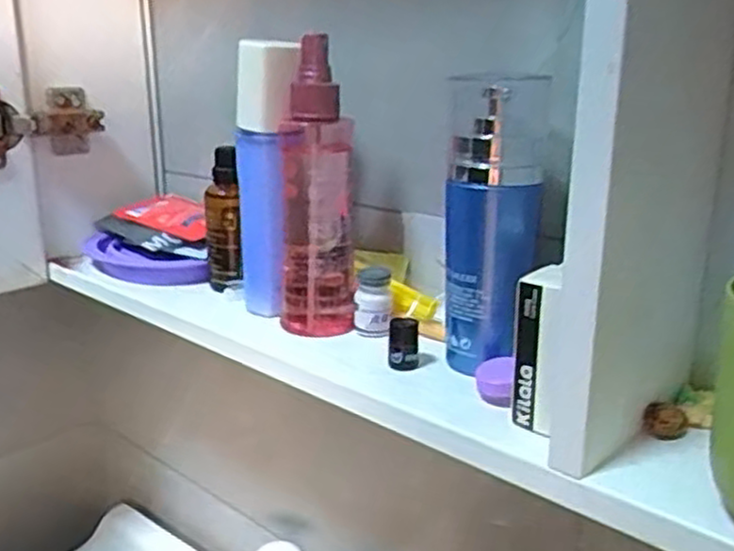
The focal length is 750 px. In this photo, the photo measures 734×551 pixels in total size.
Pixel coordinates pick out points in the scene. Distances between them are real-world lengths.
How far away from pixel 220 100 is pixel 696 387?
1.329 feet

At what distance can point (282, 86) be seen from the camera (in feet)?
1.348

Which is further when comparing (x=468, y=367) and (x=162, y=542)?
(x=162, y=542)

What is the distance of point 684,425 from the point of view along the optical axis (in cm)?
32.0

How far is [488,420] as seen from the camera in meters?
0.334

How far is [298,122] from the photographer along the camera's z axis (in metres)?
0.406

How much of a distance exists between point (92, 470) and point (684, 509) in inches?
27.82

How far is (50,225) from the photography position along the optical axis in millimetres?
580

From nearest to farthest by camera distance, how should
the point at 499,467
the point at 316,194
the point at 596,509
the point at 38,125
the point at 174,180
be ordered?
1. the point at 596,509
2. the point at 499,467
3. the point at 316,194
4. the point at 38,125
5. the point at 174,180

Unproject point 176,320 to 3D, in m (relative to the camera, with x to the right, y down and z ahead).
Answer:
(-0.118, 0.028, 0.467)

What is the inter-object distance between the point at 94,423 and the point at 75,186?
33.3cm

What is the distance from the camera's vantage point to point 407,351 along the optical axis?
0.382m

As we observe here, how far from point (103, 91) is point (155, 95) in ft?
0.147

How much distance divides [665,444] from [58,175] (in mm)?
475

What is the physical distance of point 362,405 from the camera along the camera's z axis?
36.2 cm

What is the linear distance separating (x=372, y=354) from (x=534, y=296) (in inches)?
4.85

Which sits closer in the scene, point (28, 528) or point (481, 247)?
point (481, 247)

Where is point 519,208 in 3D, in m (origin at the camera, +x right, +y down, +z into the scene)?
(0.075, -0.032, 0.368)

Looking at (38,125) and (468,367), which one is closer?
(468,367)

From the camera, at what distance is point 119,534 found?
2.491 ft

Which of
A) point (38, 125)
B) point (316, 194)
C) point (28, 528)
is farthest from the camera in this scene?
point (28, 528)

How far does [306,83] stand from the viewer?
15.77 inches

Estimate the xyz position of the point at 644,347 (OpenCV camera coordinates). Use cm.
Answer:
(11.3, 2.9, 30.6)
